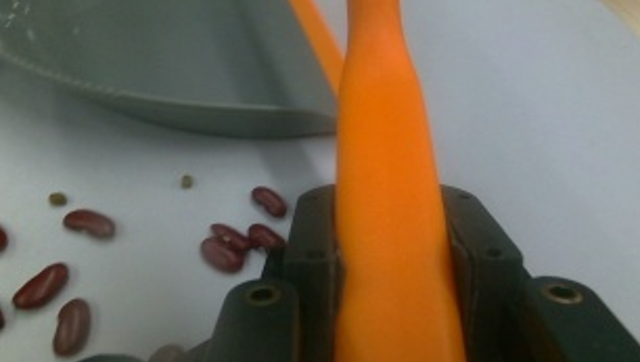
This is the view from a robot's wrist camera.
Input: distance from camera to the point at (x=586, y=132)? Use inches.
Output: approximately 8.3 inches
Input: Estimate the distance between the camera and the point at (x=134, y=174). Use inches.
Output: approximately 6.7 inches
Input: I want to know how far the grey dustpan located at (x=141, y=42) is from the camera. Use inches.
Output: approximately 8.4 inches
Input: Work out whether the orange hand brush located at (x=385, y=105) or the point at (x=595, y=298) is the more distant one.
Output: the orange hand brush located at (x=385, y=105)
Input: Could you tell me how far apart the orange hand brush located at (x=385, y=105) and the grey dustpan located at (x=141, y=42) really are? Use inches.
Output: approximately 6.4 inches
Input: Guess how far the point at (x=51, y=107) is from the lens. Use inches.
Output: approximately 7.3 inches
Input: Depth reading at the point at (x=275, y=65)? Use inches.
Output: approximately 8.3 inches
